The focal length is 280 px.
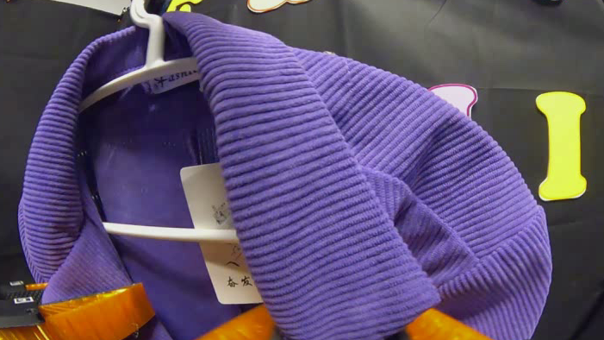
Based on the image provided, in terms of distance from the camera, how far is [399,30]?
54.2cm

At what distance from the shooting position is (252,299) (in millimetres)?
126

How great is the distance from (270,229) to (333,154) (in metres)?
0.034

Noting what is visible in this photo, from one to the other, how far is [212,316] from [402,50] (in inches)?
24.86

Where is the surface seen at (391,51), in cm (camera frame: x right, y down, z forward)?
(19.4, -30.4, 54.6)

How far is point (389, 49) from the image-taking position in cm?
54.8

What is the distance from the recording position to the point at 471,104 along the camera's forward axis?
1.593 feet

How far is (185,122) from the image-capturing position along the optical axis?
0.134 m

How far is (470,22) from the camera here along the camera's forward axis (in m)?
0.486

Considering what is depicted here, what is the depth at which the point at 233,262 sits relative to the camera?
126 mm

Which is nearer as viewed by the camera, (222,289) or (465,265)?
(465,265)

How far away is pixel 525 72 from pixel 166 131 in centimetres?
69.2

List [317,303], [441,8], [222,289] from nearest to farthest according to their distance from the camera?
[317,303] → [222,289] → [441,8]

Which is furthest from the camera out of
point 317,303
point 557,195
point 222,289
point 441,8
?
point 441,8

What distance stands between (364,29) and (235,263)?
25.13 inches

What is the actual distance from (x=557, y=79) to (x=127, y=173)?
79.1 cm

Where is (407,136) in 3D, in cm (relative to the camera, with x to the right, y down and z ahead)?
(4.0, -1.5, 10.0)

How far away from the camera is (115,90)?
126mm

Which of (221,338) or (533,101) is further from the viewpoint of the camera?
(533,101)

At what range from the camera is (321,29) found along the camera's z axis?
23.60 inches

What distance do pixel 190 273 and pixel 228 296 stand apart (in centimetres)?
2.6

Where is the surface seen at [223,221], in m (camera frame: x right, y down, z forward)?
(-0.036, 0.026, 0.122)

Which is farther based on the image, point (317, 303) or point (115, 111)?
point (115, 111)
